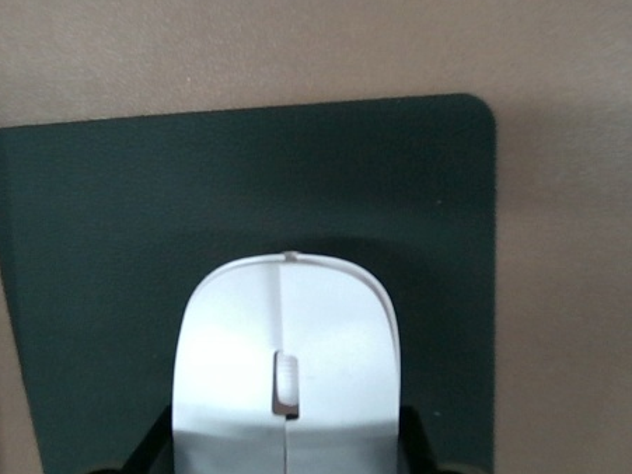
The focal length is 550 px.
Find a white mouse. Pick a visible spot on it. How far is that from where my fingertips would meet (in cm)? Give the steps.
Where the fingertips would meet: pixel (289, 451), depth ≈ 16.4 cm
White mouse: pixel (286, 379), depth ≈ 13.3 cm
Forward = object depth - fingertip depth = 13.3 - 16.4 = -3.1 cm
Right of the fingertips ≈ 0.1 cm
Down from the fingertips ≈ -3.0 cm
Distance = sqrt(forward^2 + right^2 + down^2) = sqrt((-3.1)^2 + 0.1^2 + (-3.0)^2) = 4.3 cm
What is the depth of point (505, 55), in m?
0.164
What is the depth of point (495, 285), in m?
0.180
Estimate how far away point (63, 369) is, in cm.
18.7
